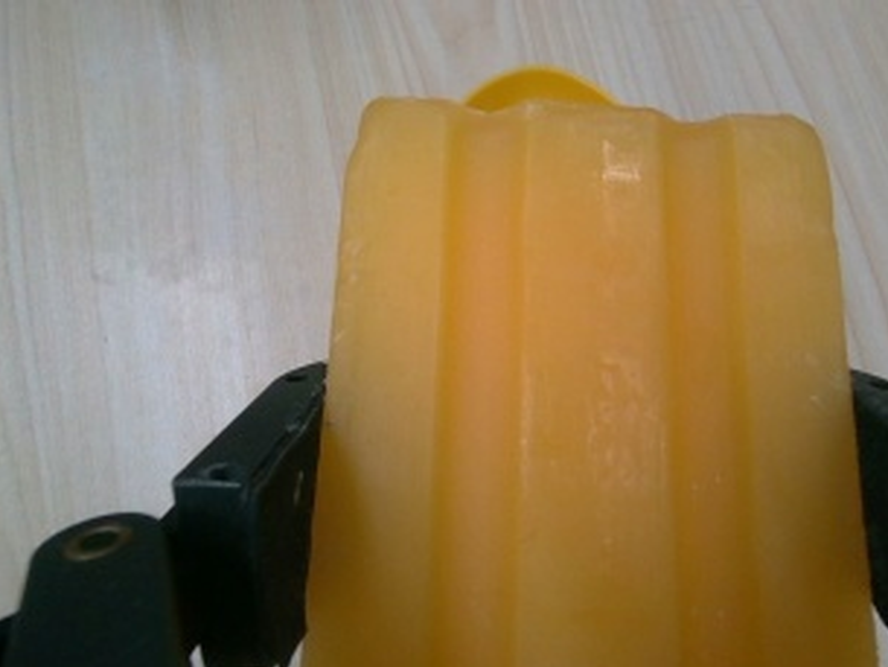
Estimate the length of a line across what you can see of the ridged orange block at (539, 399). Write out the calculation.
Real span ~ 6.6 cm
Endpoints: (330, 399), (848, 399)
Span in the image = 848 - 330 = 518 px
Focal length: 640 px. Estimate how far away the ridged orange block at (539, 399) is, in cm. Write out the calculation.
Distance = focal length * real span / span in the image = 640 * 6.6 / 518 = 8.2 cm
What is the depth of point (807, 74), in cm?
25.2
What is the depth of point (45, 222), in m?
0.211
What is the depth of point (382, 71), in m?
0.236
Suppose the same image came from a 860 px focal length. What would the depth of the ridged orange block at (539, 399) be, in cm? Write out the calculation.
Distance = focal length * real span / span in the image = 860 * 6.6 / 518 = 11.0 cm
